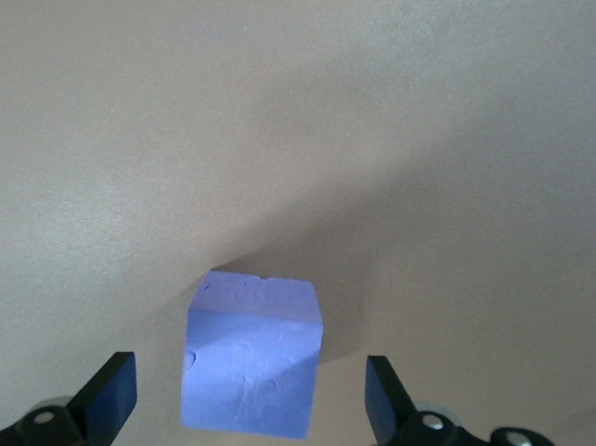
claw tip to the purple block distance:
13 mm
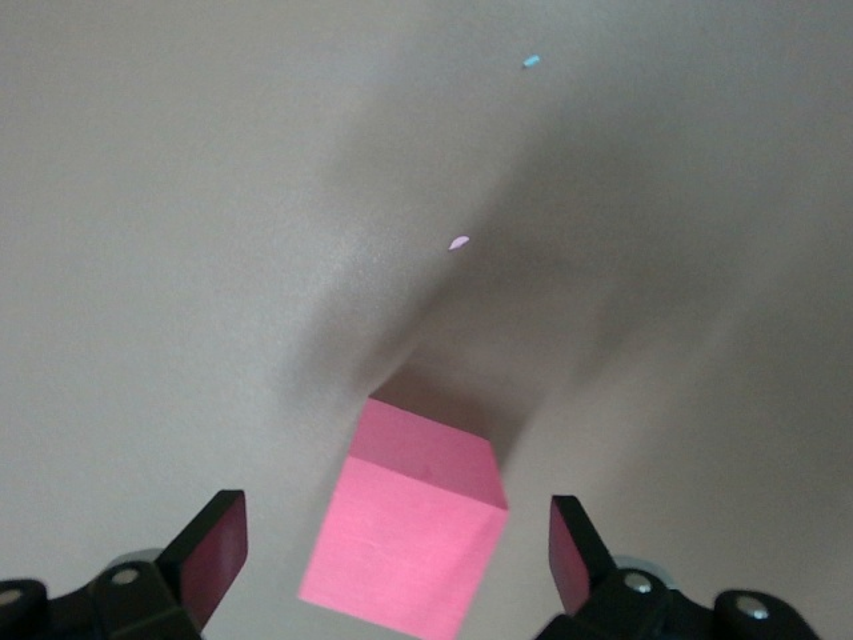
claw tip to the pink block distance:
15 mm
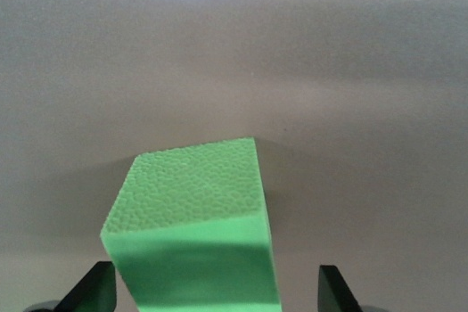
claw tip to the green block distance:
49 mm
